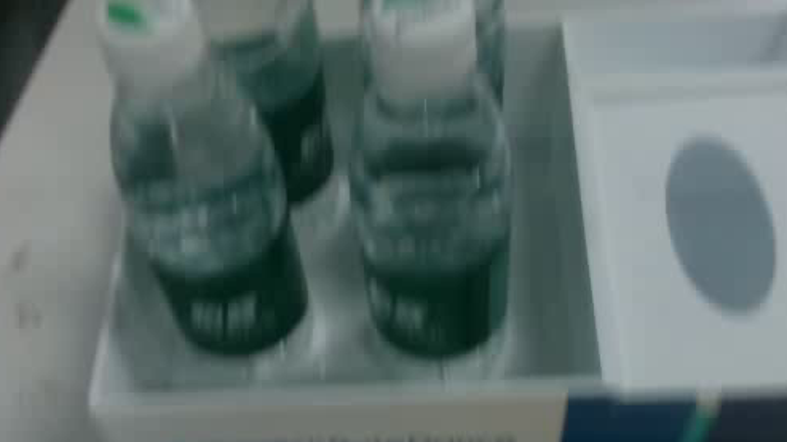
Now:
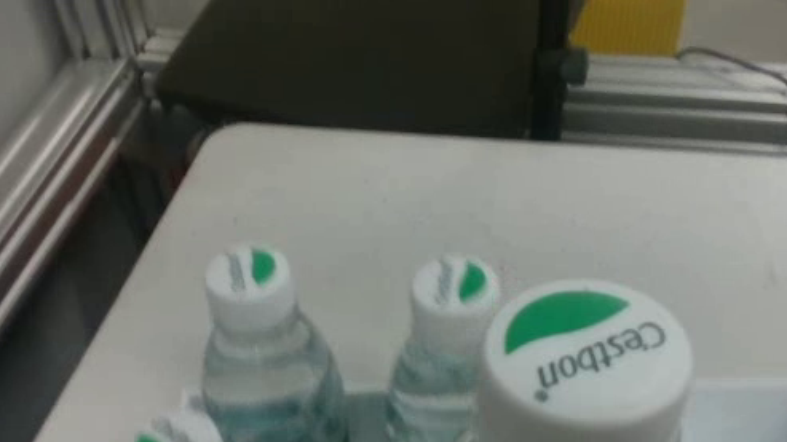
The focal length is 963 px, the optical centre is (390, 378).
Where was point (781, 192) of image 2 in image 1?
out of view
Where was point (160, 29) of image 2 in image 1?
out of view
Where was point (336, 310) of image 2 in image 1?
out of view
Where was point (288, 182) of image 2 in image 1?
out of view
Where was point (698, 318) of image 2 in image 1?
out of view
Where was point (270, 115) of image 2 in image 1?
out of view
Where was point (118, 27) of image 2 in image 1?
out of view
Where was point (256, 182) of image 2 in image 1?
out of view
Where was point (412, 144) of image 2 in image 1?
out of view
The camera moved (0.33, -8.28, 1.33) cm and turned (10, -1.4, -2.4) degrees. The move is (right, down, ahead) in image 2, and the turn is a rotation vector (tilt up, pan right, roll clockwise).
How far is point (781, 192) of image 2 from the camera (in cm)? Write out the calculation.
Match in image 1: out of view, so can't triangulate
Depth ≈ 64.8 cm
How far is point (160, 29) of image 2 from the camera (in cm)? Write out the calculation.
Match in image 1: out of view, so can't triangulate
Depth ≈ 91.6 cm
